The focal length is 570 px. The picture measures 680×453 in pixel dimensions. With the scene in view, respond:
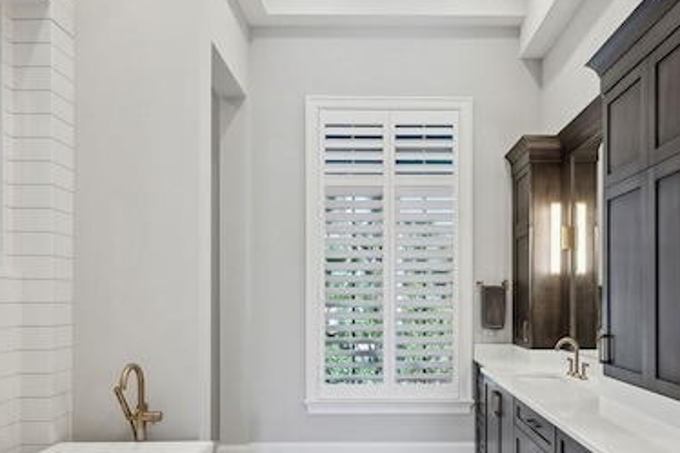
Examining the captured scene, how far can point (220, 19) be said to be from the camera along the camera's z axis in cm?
388

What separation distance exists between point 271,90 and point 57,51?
1.70 meters

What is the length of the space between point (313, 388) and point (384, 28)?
2.86m

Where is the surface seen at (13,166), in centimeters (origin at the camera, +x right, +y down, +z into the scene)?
(-168, -29, 315)

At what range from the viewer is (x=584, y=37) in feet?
11.8

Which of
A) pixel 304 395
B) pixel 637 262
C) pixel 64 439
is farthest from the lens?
pixel 304 395

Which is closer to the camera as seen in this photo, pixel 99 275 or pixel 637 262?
pixel 637 262

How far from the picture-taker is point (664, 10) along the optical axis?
2.04 metres

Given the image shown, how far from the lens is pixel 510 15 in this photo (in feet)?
14.6

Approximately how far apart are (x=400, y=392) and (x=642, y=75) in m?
2.89

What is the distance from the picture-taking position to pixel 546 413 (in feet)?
7.14

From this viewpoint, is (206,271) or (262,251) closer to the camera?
(206,271)

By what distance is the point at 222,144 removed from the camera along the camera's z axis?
4.58 m

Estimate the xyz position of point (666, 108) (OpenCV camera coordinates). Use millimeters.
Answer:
(1172, -420, 2013)

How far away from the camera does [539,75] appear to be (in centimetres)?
459

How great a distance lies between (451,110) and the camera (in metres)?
4.55

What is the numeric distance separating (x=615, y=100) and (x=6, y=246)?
3.03 m

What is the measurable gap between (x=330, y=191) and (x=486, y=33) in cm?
177

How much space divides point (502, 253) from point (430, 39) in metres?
1.79

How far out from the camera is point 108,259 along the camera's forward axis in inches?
128

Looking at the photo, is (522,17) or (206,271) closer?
(206,271)

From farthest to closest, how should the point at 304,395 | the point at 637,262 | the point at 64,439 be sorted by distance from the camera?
the point at 304,395
the point at 64,439
the point at 637,262

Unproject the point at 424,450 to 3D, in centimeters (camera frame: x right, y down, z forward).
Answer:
(66, 175, 424)
